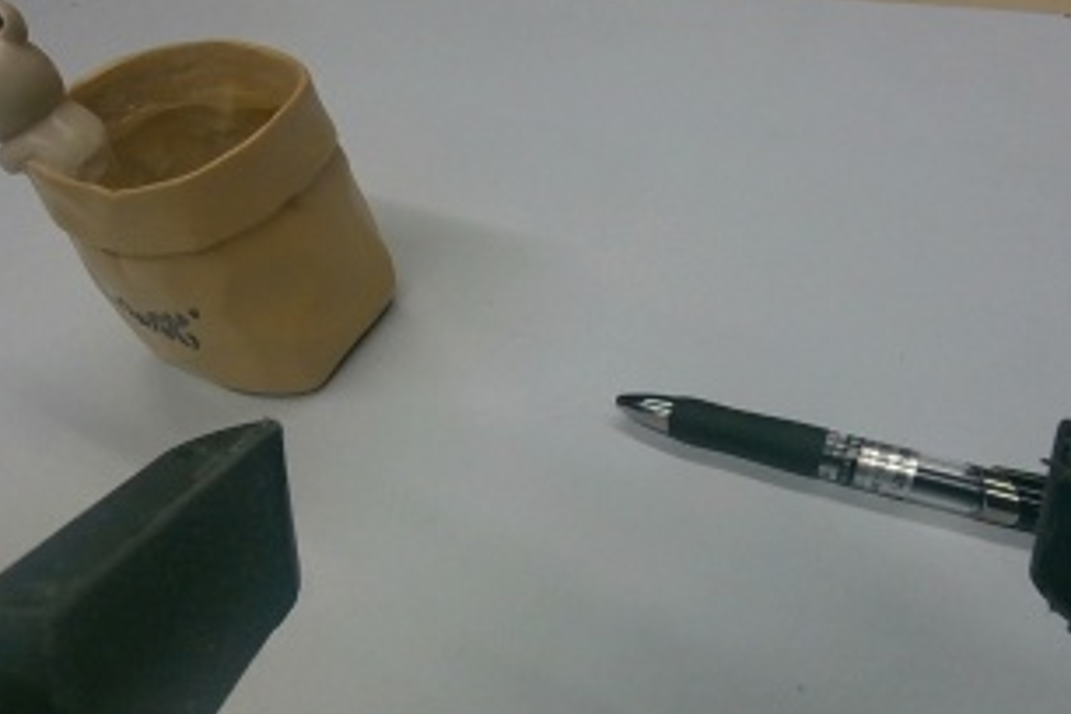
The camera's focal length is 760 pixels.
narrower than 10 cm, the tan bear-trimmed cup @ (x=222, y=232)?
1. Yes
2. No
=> 1.
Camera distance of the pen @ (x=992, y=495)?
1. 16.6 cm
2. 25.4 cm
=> 1.
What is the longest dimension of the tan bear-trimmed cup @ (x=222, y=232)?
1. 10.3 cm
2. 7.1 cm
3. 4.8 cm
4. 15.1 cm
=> 1.
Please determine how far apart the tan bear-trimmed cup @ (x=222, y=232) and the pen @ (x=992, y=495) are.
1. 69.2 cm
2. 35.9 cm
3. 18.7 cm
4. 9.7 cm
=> 3.
